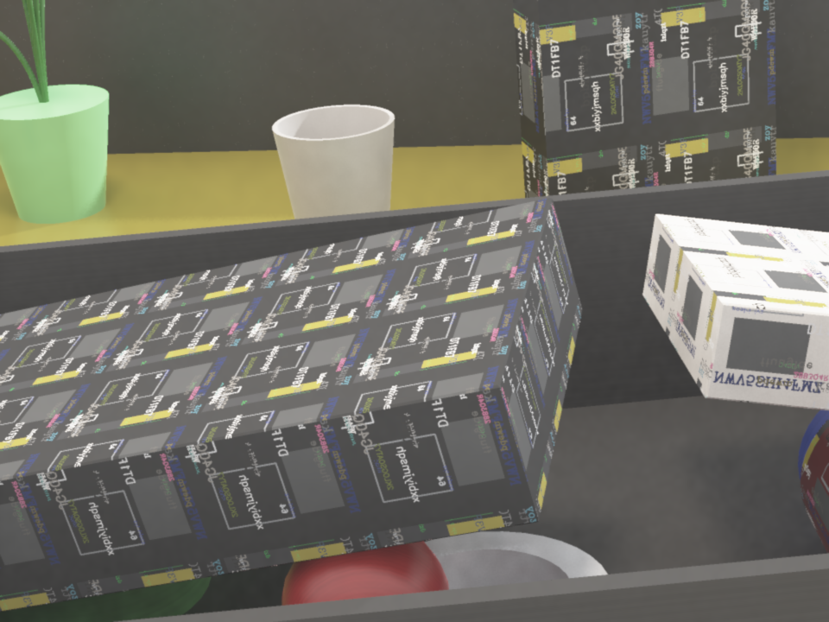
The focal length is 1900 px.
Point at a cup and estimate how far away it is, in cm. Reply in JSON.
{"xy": [337, 161], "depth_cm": 121.8}
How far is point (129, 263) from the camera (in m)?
0.975
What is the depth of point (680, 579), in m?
0.613
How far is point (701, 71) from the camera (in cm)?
126.8
